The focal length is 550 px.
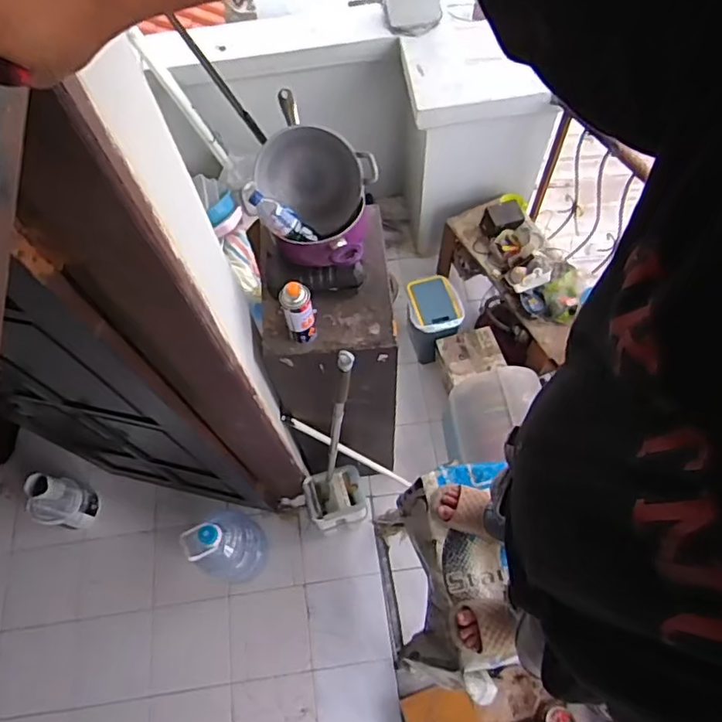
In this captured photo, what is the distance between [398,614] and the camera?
6.351ft

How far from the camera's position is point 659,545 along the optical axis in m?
0.265

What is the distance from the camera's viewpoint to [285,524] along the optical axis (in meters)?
2.137

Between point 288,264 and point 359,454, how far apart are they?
2.769 ft

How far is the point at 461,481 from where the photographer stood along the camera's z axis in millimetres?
1346

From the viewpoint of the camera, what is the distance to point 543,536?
40.5 centimetres

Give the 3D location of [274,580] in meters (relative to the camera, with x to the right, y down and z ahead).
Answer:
(-0.325, 0.827, 2.085)

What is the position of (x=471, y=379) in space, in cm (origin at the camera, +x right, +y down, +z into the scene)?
(42.2, 7.2, 210.2)

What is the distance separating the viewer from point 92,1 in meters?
0.276

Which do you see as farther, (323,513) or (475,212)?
(475,212)

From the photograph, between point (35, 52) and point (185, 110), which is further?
point (185, 110)

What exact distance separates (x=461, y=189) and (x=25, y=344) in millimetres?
1893

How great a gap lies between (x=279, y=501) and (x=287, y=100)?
4.589 ft

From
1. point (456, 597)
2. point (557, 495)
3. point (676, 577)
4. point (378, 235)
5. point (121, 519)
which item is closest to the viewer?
point (676, 577)

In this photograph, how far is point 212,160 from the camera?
2.319 meters

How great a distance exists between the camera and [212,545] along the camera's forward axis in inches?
68.92

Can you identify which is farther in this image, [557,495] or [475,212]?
[475,212]

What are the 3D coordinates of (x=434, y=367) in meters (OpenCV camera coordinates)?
(0.334, 0.030, 2.526)

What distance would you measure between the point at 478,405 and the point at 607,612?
1.870 metres

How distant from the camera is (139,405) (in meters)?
1.226

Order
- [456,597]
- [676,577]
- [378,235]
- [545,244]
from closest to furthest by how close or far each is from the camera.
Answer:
[676,577]
[456,597]
[378,235]
[545,244]

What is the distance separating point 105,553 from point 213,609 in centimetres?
48.2

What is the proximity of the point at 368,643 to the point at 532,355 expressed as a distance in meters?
1.295
